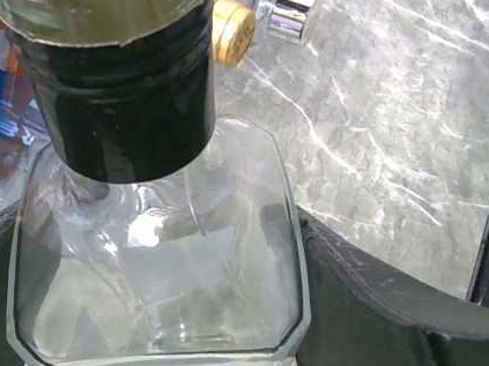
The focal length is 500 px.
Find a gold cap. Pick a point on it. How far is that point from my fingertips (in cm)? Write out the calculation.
Where the fingertips would meet: at (167, 211), depth ≈ 14.9 cm
Gold cap: at (235, 23), depth ≈ 21.2 cm
Forward = object depth - fingertip depth = 21.2 - 14.9 = 6.3 cm
Right of the fingertips ≈ 2.6 cm
Down from the fingertips ≈ -7.3 cm
Straight-line distance = sqrt(forward^2 + right^2 + down^2) = sqrt(6.3^2 + 2.6^2 + (-7.3)^2) = 10.0 cm
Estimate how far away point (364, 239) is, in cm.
30.4
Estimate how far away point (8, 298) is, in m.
0.108
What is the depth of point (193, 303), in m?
0.104
